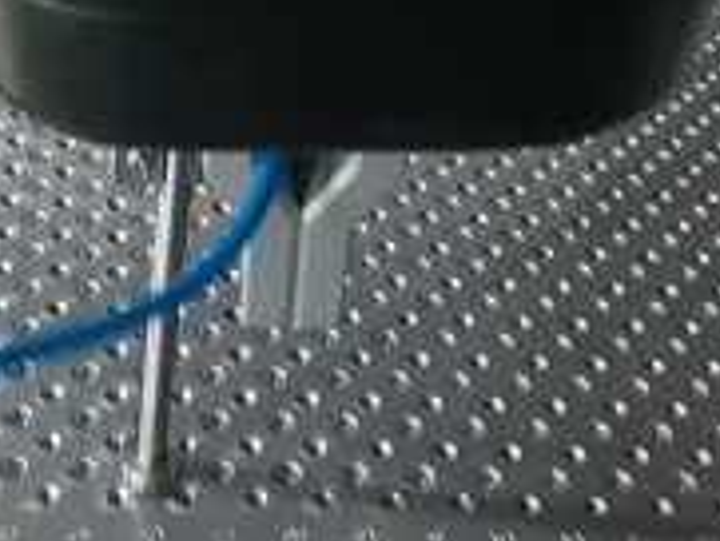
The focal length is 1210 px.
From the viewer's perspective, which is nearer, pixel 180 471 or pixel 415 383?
pixel 180 471

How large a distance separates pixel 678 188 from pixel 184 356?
0.23 m

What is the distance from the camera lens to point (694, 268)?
0.47 m

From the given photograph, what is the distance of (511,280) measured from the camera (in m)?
0.45

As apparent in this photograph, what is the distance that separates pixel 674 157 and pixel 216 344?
239mm

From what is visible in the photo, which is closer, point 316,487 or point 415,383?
point 316,487

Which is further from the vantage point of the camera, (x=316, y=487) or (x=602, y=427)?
(x=602, y=427)

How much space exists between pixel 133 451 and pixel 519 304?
0.507 feet

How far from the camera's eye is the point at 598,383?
41.2 centimetres

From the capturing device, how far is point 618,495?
1.228 feet

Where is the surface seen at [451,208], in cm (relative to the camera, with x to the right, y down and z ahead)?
(3.5, -2.4, 47.7)

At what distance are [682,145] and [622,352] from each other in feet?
0.50

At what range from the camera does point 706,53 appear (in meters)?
0.62

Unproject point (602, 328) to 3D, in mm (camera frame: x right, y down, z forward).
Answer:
(83, 20, 435)

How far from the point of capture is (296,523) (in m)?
0.34

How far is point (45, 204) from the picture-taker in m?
0.44

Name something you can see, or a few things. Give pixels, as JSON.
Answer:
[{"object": "upright post", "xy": [157, 328]}]

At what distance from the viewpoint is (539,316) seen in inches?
17.09
